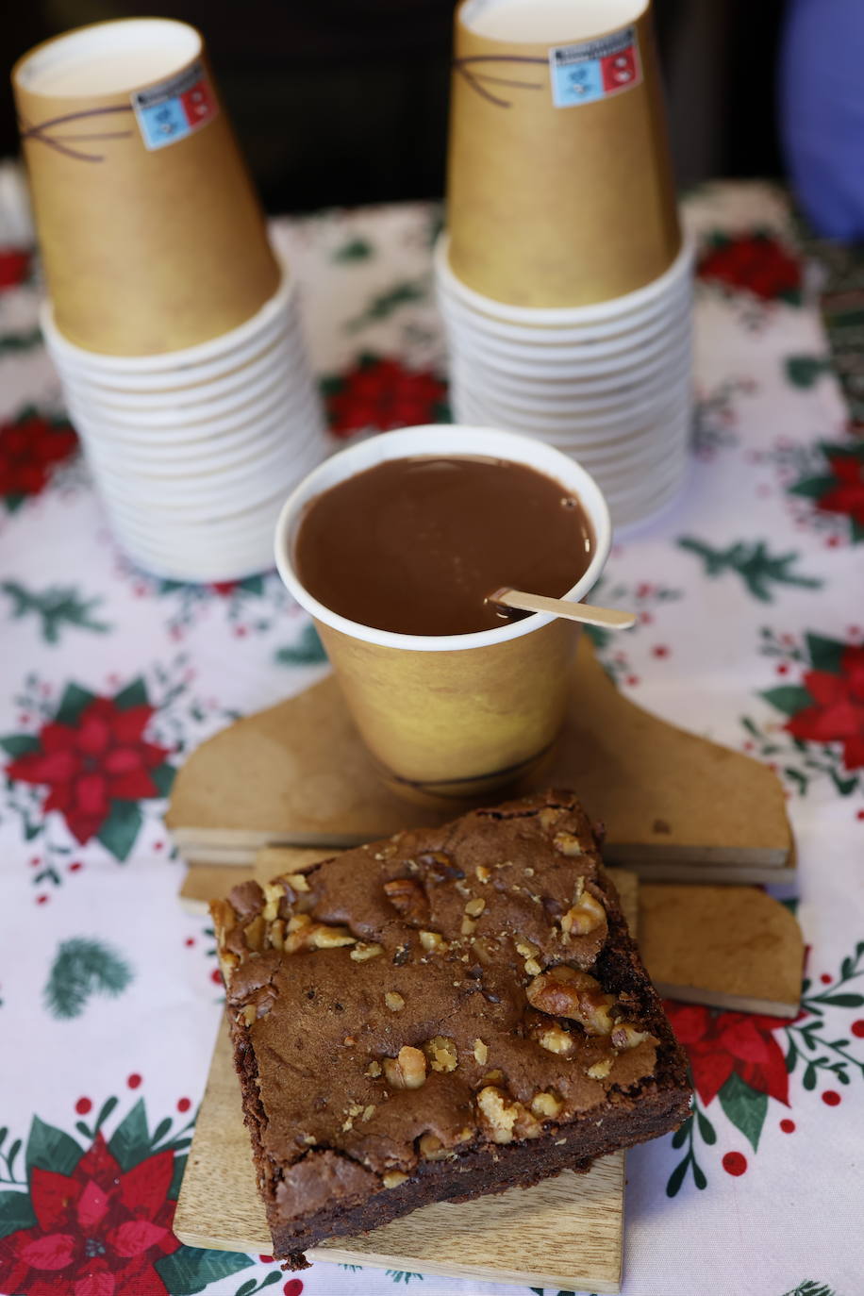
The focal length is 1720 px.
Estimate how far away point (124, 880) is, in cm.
45.6
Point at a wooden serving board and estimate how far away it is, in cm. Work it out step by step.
Location: (590, 755)
Endpoints: (176, 780), (783, 801)
Span in pixels = sqrt((783 - 176)**2 + (801 - 780)**2) = 607 px
Physical span ~ 15.6 cm
Depth = focal length * physical span / span in pixels = 1720 * 15.6 / 607 = 44.2 cm
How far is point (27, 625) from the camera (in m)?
0.531
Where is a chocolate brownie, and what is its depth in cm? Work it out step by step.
Location: (440, 1021)
Endpoints: (246, 1107), (627, 936)
Span in pixels = sqrt((627 - 246)**2 + (1107 - 936)**2) = 418 px
Physical span ~ 9.0 cm
Depth = focal length * physical span / span in pixels = 1720 * 9.0 / 418 = 37.0 cm
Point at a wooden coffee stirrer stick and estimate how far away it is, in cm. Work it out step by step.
Location: (564, 609)
Endpoints: (490, 593), (635, 623)
Span in pixels = sqrt((635 - 490)**2 + (623 - 593)**2) = 148 px
Physical span ~ 3.3 cm
Depth = focal length * physical span / span in pixels = 1720 * 3.3 / 148 = 38.4 cm
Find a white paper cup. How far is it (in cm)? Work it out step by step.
Location: (566, 312)
Endpoints: (450, 294), (690, 276)
Span in pixels = sqrt((690 - 450)**2 + (294 - 276)**2) = 241 px
Physical span ~ 6.7 cm
Depth = focal length * physical span / span in pixels = 1720 * 6.7 / 241 = 47.8 cm
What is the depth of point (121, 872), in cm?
45.8
